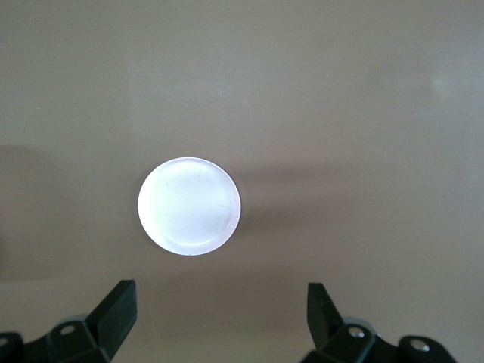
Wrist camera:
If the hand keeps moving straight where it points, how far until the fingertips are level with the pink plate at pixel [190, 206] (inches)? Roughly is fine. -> 15 in
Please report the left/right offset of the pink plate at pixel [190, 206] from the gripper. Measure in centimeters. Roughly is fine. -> 9 cm left
